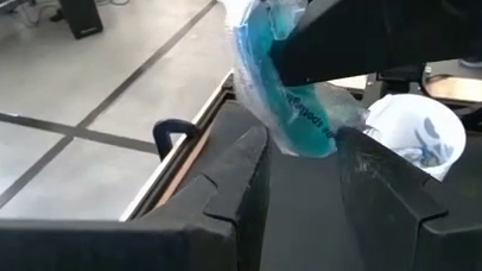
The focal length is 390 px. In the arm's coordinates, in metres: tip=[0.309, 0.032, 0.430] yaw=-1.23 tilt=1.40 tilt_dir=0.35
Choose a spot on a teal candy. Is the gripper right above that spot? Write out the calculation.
Teal candy: at (292, 104)
Spot straight below the gripper: (308, 146)
Gap right in the picture ≈ -0.003 m
Gap up in the picture ≈ 0.003 m
Picture right, in the arm's axes = (cos(yaw), sin(yaw)) = (cos(-1.23), sin(-1.23)) = (0.334, -0.942)
Picture up, in the arm's axes = (-sin(yaw), cos(yaw)) = (0.942, 0.334)
Move = gap right × picture right + gap up × picture up = -0.003 × (0.334, -0.942) + 0.003 × (0.942, 0.334) = (0.002, 0.004) m
Goal = tip + move = (0.309, 0.032) + (0.002, 0.004) = (0.311, 0.036) m
Length of the move = √(0.002² + 0.004²) = 0.004 m
Lined up (within 0.02 m)? 0.004 < 0.02, so yes
